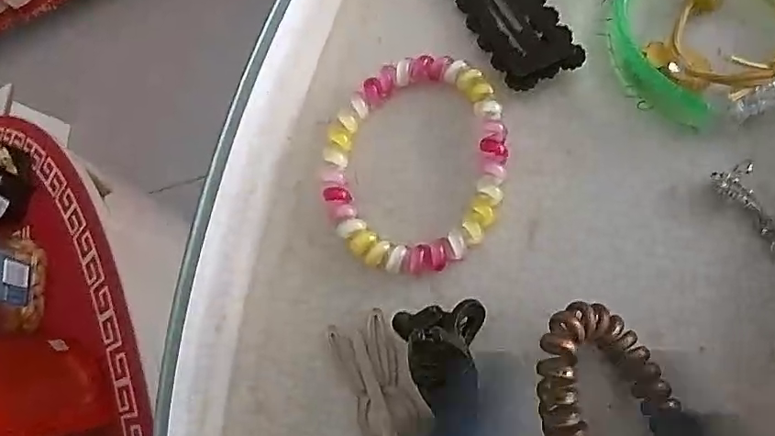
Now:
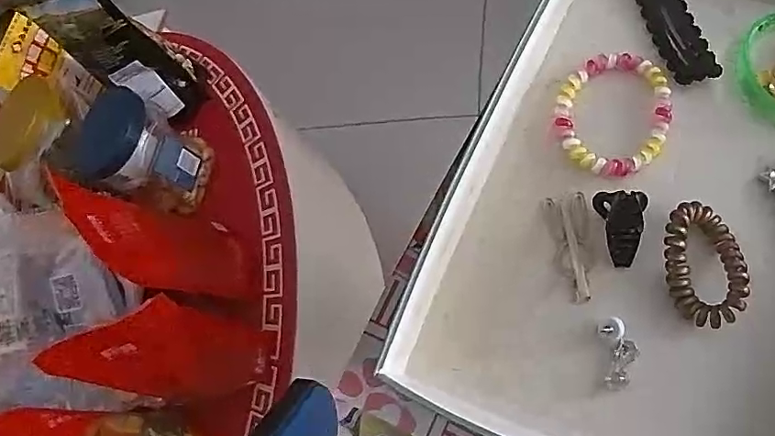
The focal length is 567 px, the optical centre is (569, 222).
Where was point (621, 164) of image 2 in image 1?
[430, 253]
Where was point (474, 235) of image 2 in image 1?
[242, 396]
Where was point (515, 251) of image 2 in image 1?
[301, 416]
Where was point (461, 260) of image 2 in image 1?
[234, 435]
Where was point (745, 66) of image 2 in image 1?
[623, 40]
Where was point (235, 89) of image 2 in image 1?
[57, 172]
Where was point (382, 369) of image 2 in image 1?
out of view
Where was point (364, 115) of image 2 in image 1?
hidden
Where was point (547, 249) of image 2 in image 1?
[345, 407]
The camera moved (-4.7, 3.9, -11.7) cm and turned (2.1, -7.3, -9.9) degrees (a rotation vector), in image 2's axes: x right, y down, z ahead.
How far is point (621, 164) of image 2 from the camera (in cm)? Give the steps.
Same point in image 1: (430, 253)
Lens distortion: small
Corrected for the turn = (430, 253) rotated by (-2.1, 7.3, 9.9) degrees = (499, 255)
Disparity in x = 499 - 621 = -122 px
Pixels from centre = 499 - 569 = -70 px
Depth = (focal length × move right - pixels from centre × move ahead) / disparity = (567 × (-4.7) - (-70) × (-11.7)) / (-122) = (-2664.9 - 819) / (-122) = -3483.9 / (-122) = 28.6 cm
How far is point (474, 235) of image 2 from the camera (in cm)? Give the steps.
Same point in image 1: (242, 396)
Lens distortion: too large to triangulate
Depth by eye ≈ 28.5 cm
